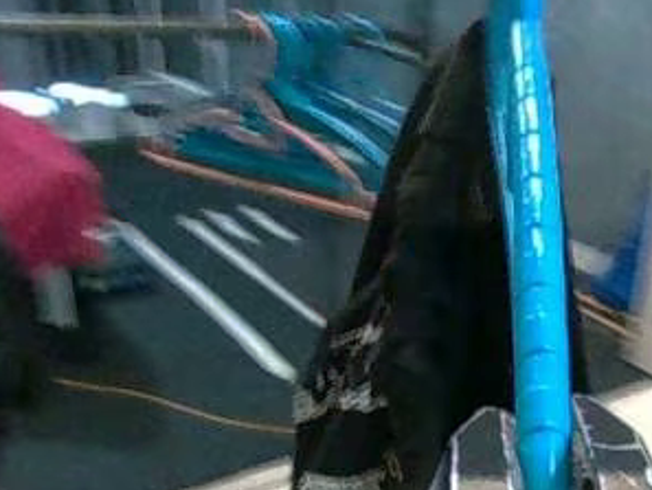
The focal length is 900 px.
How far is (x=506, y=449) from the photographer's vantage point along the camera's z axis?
9.2 centimetres

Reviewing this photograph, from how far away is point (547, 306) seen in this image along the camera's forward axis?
110 mm

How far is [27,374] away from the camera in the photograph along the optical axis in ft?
3.09

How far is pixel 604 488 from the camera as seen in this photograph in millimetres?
82

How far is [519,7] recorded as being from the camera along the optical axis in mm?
159

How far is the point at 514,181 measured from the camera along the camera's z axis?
13.5 centimetres

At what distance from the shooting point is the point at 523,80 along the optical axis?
5.71 inches

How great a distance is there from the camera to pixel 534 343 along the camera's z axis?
10.5 centimetres

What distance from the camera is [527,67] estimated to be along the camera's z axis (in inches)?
5.78
